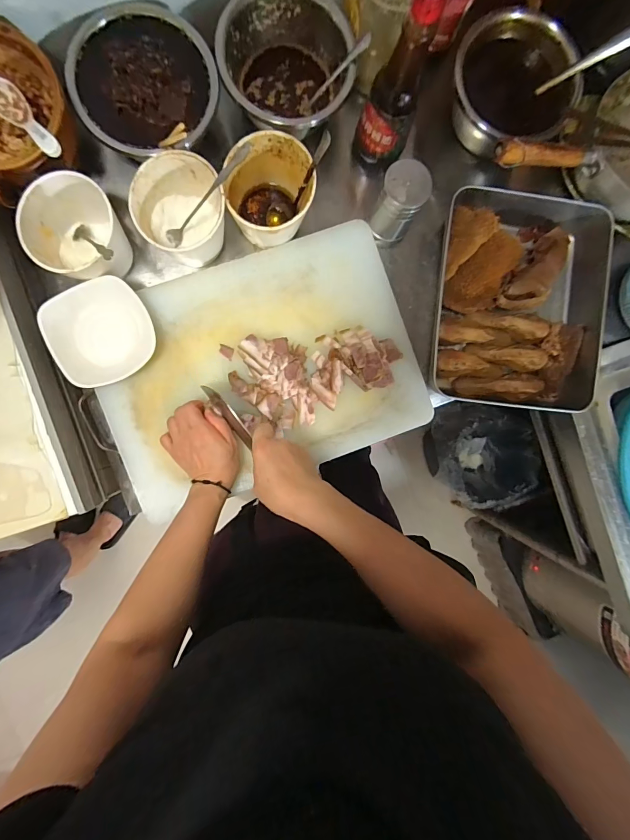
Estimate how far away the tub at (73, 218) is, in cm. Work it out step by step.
Edge pixels: (17, 235), (126, 236)
Real size ~ 14.2 cm
Size in the image = sqrt((126 - 17)**2 + (236 - 235)**2) = 109 px
Focal length ~ 380 px
Depth = focal length * real size / size in the image = 380 * 14.2 / 109 = 49.5 cm
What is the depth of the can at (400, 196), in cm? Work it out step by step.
Edge pixels: (415, 159), (386, 244)
Real size ~ 12.3 cm
Size in the image = sqrt((415 - 386)**2 + (244 - 159)**2) = 90 px
Depth = focal length * real size / size in the image = 380 * 12.3 / 90 = 51.9 cm
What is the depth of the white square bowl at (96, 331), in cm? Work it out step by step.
Edge pixels: (51, 356), (146, 308)
Real size ~ 13.9 cm
Size in the image = sqrt((146 - 51)**2 + (356 - 308)**2) = 106 px
Depth = focal length * real size / size in the image = 380 * 13.9 / 106 = 49.8 cm
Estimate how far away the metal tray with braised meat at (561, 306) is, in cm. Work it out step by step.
Edge pixels: (530, 192), (505, 405)
Real size ~ 32.1 cm
Size in the image = sqrt((530 - 505)**2 + (405 - 192)**2) = 214 px
Depth = focal length * real size / size in the image = 380 * 32.1 / 214 = 57.0 cm
